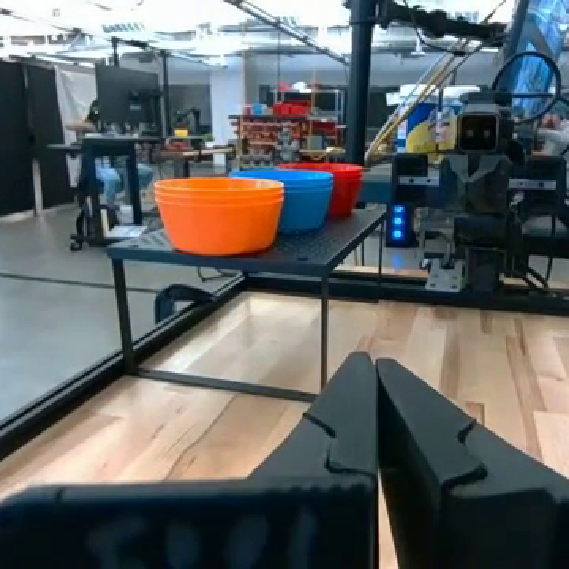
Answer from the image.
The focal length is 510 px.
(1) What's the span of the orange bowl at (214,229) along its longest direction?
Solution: 10.9cm
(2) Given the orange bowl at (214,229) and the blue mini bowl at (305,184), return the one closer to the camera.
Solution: The orange bowl
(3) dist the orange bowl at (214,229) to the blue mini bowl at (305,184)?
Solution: 17.5cm
